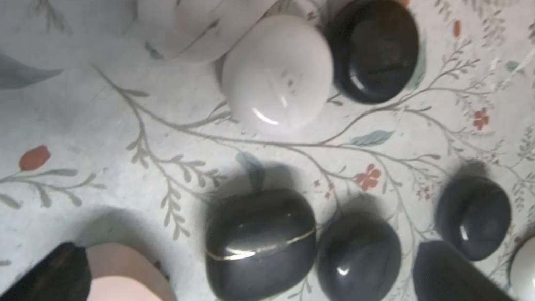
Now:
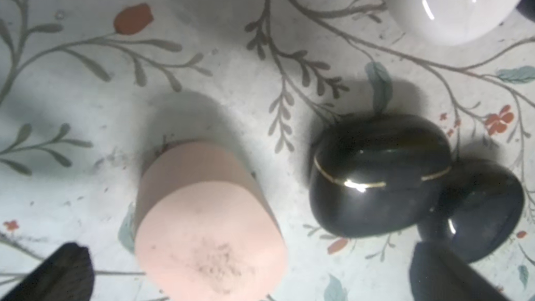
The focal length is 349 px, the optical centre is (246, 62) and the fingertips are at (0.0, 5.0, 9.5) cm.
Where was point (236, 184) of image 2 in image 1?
[124, 276]
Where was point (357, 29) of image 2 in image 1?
[221, 130]
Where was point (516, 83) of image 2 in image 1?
[372, 145]
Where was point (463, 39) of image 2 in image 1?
[298, 127]
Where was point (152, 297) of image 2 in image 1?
out of view
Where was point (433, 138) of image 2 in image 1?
[298, 206]
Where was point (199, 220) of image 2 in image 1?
out of view
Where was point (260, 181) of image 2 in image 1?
[164, 267]
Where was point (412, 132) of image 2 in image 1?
[279, 204]
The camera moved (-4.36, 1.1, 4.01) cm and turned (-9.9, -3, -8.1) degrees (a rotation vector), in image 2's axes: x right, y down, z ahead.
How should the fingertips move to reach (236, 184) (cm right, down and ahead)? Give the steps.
Match in image 1: (124, 276)
Lens distortion: small
Without the rotation = (124, 276) rotated by (9.9, 3, 8.1) degrees = (131, 182)
Shift in x = 131 - 236 = -105 px
Pixels from centre = 131 - 246 = -115 px
Depth = (focal length × move right - pixels from centre × move ahead) / shift = (349 × (-4.36) - (-115) × 4.01) / (-105) = (-1521.64 - (-461.15)) / (-105) = -1060.49 / (-105) = 10.1 cm
Right of the camera ≈ -0.3 cm
Down from the camera ≈ 3.3 cm
Offset = (right, down, depth) - fingertips = (-0.3, 3.3, 10.1) - (0.0, 5.0, 9.5) = (-0.3, -1.7, 0.6) cm
Is that point where the fingertips would close? maybe
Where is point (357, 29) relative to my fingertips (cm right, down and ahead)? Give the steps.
Match in image 1: (221, 130)
Lens distortion: small
Without the rotation = (221, 130) rotated by (9.9, 3, 8.1) degrees = (235, 66)
Shift in x = 235 - 357 = -122 px
Pixels from centre = 235 - 246 = -11 px
Depth = (focal length × move right - pixels from centre × move ahead) / shift = (349 × (-4.36) - (-11) × 4.01) / (-122) = (-1521.64 - (-44.11)) / (-122) = -1477.53 / (-122) = 12.1 cm
Right of the camera = (x - centre x) × depth / focal length = (357 - 246) × 12.1 / 349 = 3.8 cm
Down from the camera = (y - centre y) × depth / focal length = (29 - 62) × 12.1 / 349 = -1.1 cm
Offset = (right, down, depth) - fingertips = (3.8, -1.1, 12.1) - (0.0, 5.0, 9.5) = (3.8, -6.1, 2.6) cm
Is that point where the fingertips would close? no
